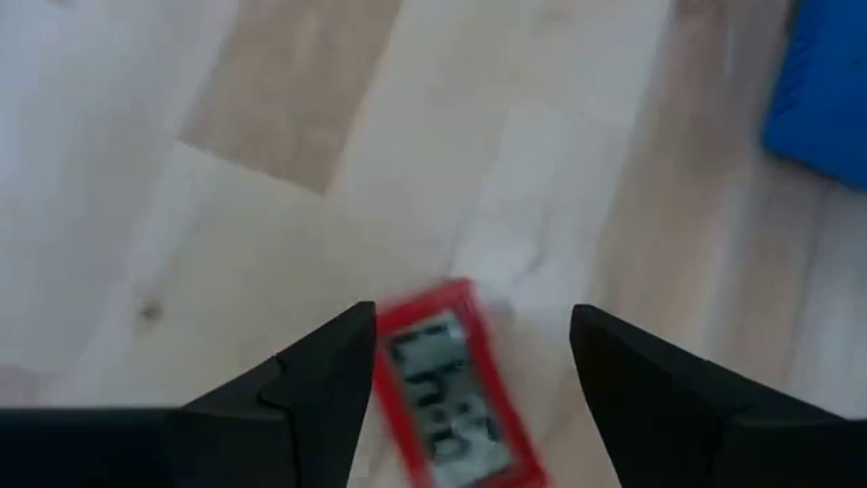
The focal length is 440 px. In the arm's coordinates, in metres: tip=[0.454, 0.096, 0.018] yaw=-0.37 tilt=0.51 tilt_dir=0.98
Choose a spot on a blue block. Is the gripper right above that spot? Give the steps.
Blue block: at (817, 117)
Going straight down, the gripper lands at: (458, 318)
Gap right in the image ≈ 0.112 m
Gap up in the image ≈ 0.064 m
Image right, in the arm's axes = (cos(yaw), sin(yaw)) = (cos(-0.37), sin(-0.37)) = (0.932, -0.362)
Image up, in the arm's axes = (-sin(yaw), cos(yaw)) = (0.362, 0.932)
Move = gap right × image right + gap up × image up = 0.112 × (0.932, -0.362) + 0.064 × (0.362, 0.932) = (0.128, 0.019) m
Goal = tip + move = (0.454, 0.096) + (0.128, 0.019) = (0.582, 0.115) m
Length of the move = √(0.128² + 0.019²) = 0.129 m
Lined up (within 0.02 m)? 0.129 ≥ 0.02, so no
